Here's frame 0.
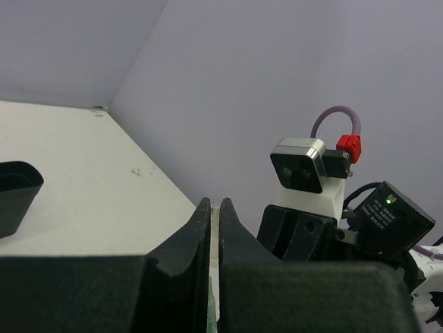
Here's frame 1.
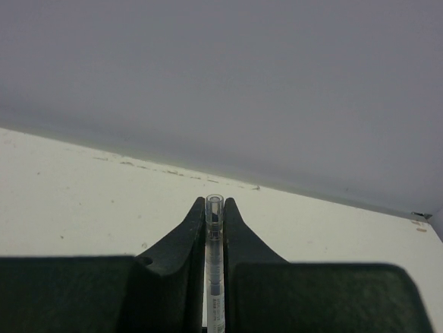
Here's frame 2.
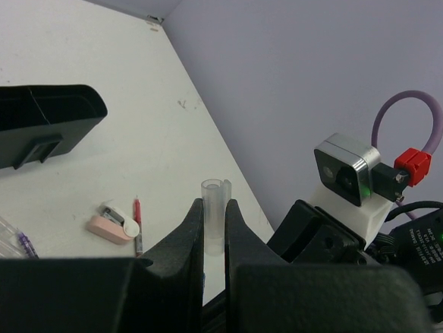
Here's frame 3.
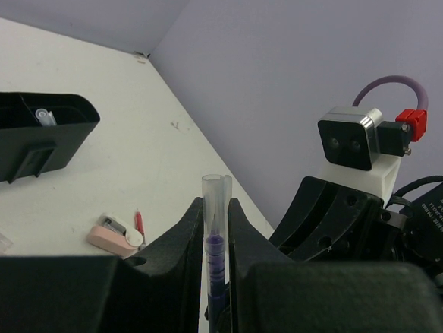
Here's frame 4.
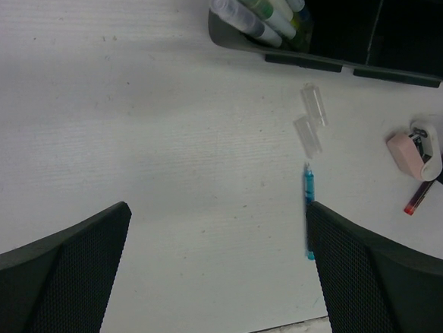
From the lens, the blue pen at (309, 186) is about 31.1 centimetres away.
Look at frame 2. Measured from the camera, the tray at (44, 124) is 33.0 centimetres away.
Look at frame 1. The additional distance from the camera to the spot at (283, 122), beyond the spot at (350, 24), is 10.2 centimetres.
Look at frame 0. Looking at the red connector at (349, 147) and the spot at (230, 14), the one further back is the spot at (230, 14).
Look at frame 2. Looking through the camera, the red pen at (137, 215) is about 46.9 centimetres away.
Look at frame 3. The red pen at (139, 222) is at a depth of 45.6 centimetres.
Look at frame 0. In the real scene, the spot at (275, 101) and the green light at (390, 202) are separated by 50.8 centimetres, point to point.
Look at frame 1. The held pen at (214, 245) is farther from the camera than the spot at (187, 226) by 2.0 centimetres.
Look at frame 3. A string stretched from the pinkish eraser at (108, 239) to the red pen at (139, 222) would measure 7.8 centimetres.
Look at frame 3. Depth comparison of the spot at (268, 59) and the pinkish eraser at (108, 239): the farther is the spot at (268, 59).
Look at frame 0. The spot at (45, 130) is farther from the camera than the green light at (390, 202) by 39.3 centimetres.
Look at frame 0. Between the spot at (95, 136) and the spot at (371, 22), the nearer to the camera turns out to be the spot at (371, 22).
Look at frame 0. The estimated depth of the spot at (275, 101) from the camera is 73.2 centimetres.
